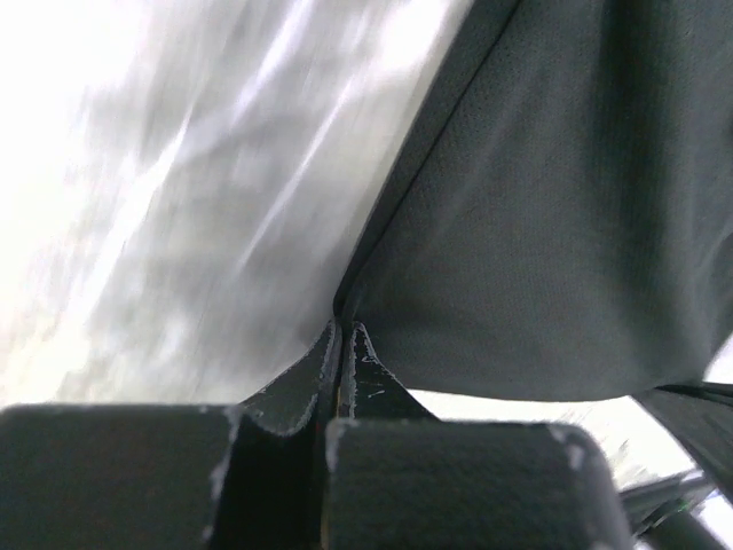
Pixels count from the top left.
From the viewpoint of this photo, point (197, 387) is 14cm away.
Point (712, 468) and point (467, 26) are 27cm apart.
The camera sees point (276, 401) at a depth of 8cm.
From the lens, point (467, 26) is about 11cm away.
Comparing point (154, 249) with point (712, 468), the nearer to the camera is point (154, 249).
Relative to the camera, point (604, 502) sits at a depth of 3cm.
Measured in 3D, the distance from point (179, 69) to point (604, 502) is 10cm.
